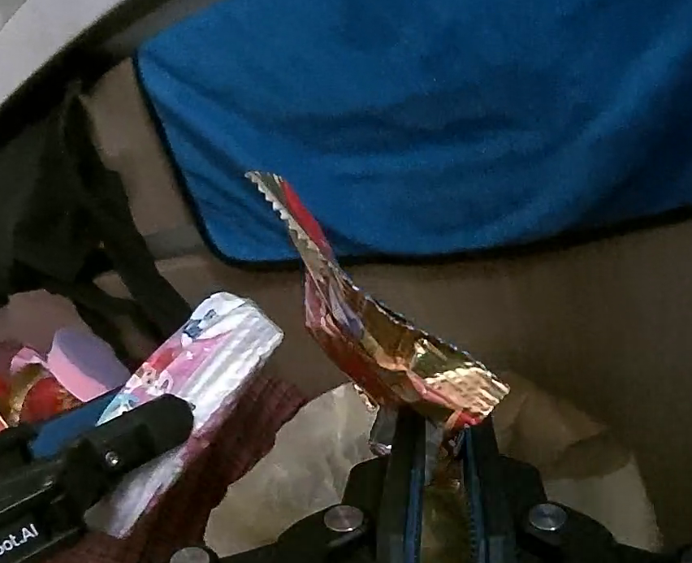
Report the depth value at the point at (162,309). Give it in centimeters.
Maybe 32 centimeters.
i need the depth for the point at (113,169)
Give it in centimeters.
I'd say 34 centimeters.
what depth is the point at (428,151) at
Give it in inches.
That's 9 inches.
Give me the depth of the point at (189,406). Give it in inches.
Close to 7 inches.
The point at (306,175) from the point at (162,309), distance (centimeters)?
The distance is about 14 centimeters.
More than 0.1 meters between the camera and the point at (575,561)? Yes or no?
no
